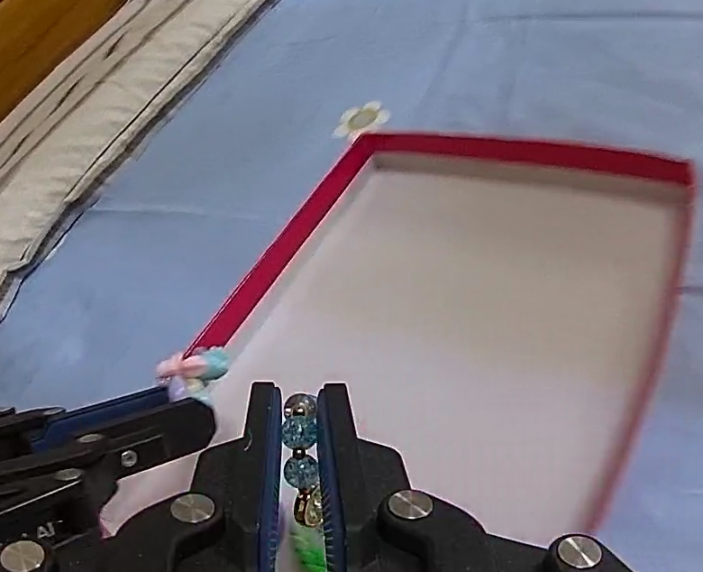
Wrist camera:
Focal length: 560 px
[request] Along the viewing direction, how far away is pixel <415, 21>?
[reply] Approx. 46.1cm.
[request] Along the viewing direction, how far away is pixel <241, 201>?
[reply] Approx. 39.2cm.
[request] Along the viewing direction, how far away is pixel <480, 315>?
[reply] Approx. 25.4cm.
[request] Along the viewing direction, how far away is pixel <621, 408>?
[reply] Approx. 19.7cm.
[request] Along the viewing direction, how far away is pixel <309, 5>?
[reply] Approx. 59.6cm.
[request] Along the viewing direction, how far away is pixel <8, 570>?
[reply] Approx. 5.8cm.
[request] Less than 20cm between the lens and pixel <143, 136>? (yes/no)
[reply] No.
